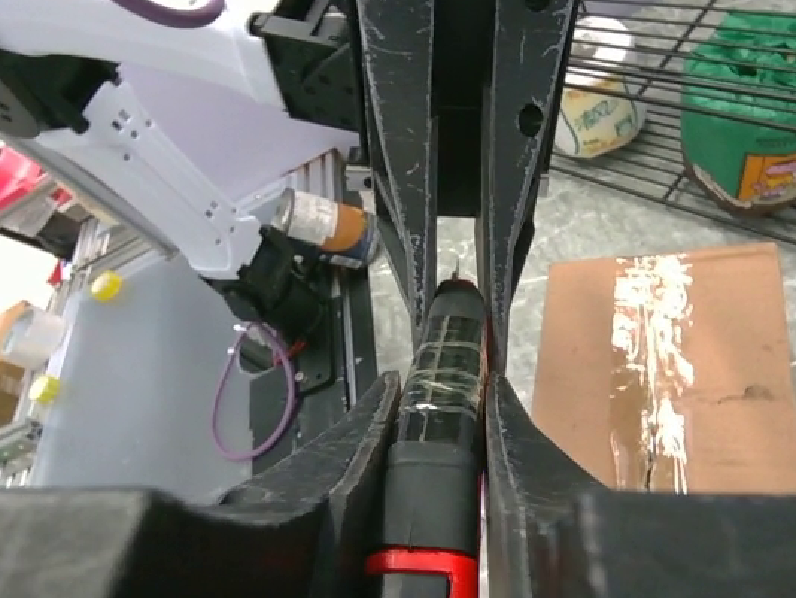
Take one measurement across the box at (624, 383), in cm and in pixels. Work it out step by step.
Actual span ≈ 15.8 cm
Endpoints: (534, 392), (788, 367)
Apparent span = √((788 − 534)² + (392 − 367)²) = 255 px
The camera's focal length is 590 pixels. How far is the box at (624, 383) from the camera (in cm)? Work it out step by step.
Distance = focal length × actual span ÷ apparent span = 590 × 15.8 ÷ 255 = 36.6 cm
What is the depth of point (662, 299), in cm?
40.4
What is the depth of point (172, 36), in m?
0.305
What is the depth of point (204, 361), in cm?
75.1
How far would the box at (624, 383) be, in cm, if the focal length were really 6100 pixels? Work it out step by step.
Distance = focal length × actual span ÷ apparent span = 6100 × 15.8 ÷ 255 = 378.0 cm
